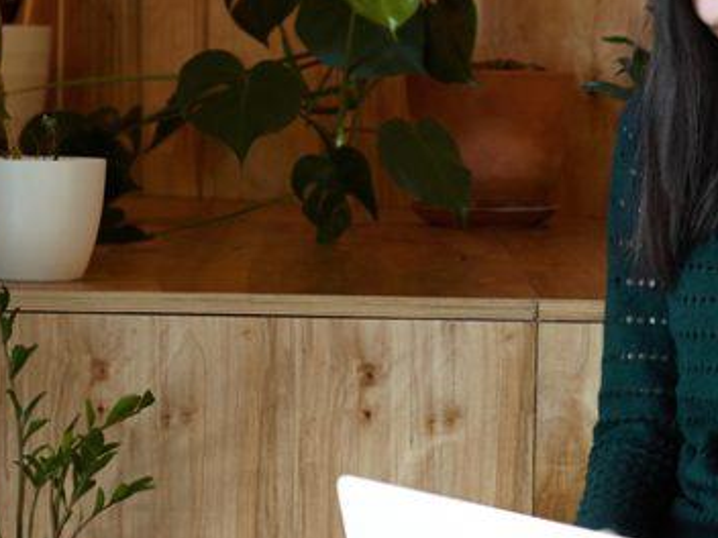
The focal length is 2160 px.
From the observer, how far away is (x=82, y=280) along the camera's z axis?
2.55 m

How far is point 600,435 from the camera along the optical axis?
2193 mm

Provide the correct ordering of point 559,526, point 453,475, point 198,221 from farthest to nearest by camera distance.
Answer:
point 198,221, point 453,475, point 559,526

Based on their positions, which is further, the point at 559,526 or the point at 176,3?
the point at 176,3

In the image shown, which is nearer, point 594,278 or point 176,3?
point 594,278

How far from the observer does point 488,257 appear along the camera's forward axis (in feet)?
9.66

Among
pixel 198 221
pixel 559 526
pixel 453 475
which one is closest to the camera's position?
pixel 559 526

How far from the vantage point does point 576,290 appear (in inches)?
98.3

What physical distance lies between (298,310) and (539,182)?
3.70 feet

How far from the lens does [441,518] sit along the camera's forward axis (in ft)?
5.89

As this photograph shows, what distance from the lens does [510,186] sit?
3.44m

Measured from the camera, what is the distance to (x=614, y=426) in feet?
7.17

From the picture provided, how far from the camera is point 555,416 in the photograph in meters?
2.38

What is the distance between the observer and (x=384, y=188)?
12.4ft

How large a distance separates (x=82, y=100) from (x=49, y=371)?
4.90ft

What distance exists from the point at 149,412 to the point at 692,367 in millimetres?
640

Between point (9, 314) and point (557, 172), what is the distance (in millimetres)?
1380

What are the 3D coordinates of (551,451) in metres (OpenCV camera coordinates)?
(0.21, 0.20, 2.38)

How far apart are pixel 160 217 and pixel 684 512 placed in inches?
62.2

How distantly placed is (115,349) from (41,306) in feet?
0.30

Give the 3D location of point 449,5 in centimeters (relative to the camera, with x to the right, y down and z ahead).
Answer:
(13, -38, 312)

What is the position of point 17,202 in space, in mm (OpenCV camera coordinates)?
(-382, -75, 2488)

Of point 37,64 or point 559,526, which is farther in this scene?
point 37,64
